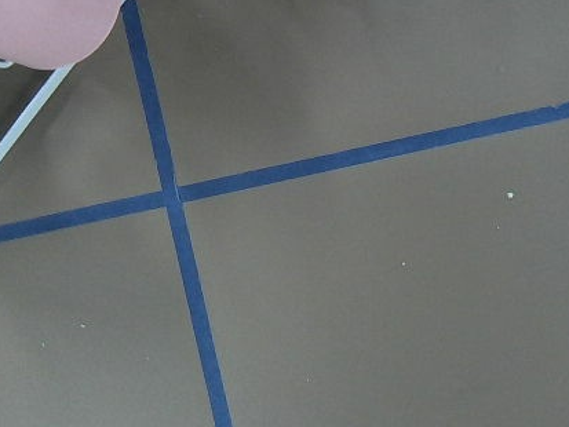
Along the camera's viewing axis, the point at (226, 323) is 38.2 centimetres out.
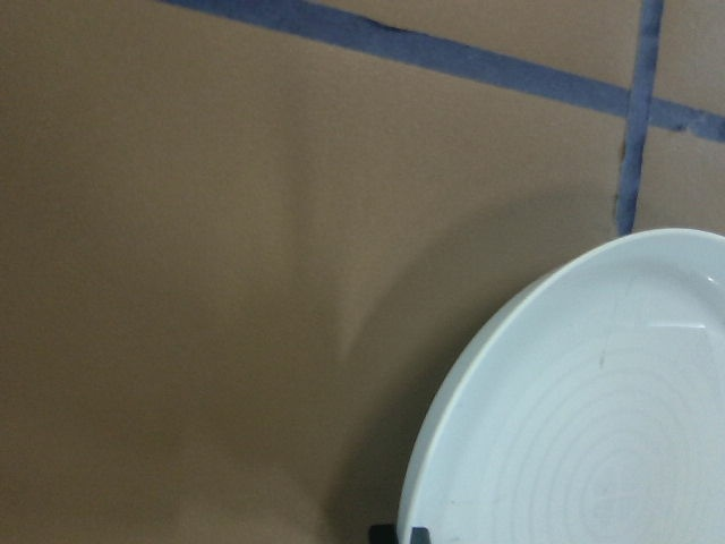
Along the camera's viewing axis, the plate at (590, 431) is 18.3 centimetres out.
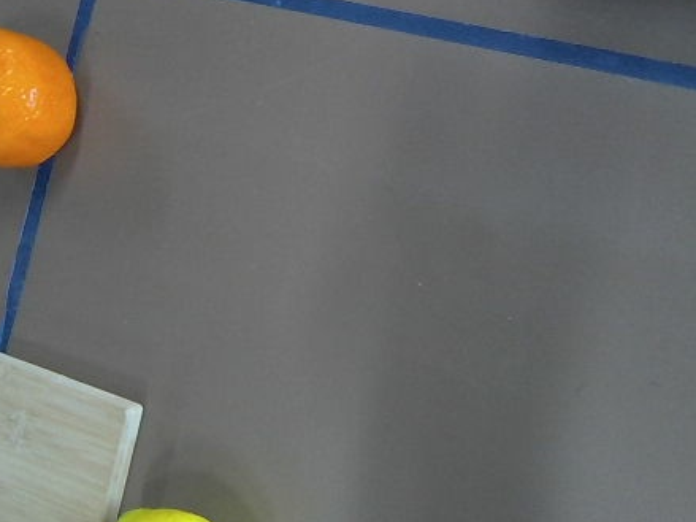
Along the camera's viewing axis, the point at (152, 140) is 40.4 centimetres out.
